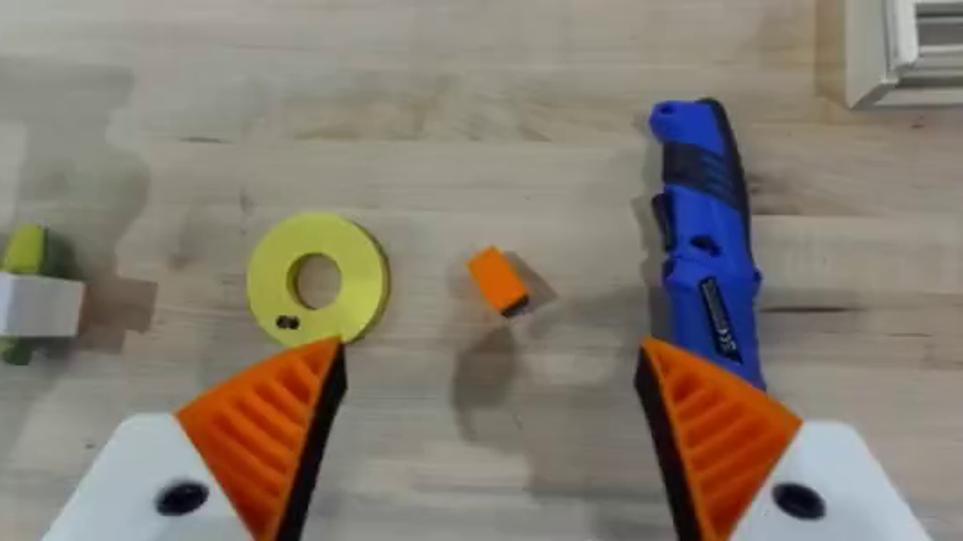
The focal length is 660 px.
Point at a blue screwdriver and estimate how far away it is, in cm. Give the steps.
Location: (707, 233)
Endpoints: (663, 246), (751, 243)
Apparent span = √((751 − 663)² + (246 − 243)²) = 88 px
True span ≈ 4.9 cm
Depth = focal length × true span / apparent span = 660 × 4.9 / 88 = 36.8 cm
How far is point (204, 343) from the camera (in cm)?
44.2
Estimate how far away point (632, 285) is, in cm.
41.9
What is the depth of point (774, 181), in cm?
41.4
